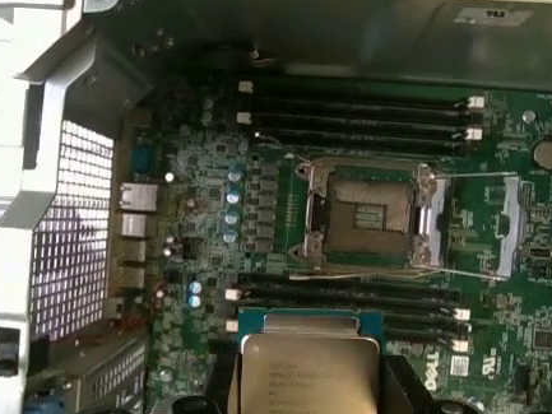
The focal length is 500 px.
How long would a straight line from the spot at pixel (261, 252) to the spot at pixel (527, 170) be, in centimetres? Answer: Around 18.6 centimetres.
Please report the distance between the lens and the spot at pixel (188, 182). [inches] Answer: Estimated at 13.7 inches.
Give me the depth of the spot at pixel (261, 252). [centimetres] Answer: Roughly 34.3 centimetres.
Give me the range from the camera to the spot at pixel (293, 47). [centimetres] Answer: It's about 29.9 centimetres away.
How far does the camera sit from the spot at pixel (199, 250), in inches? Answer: I'd say 13.6 inches.
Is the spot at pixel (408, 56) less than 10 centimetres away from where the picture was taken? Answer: No.
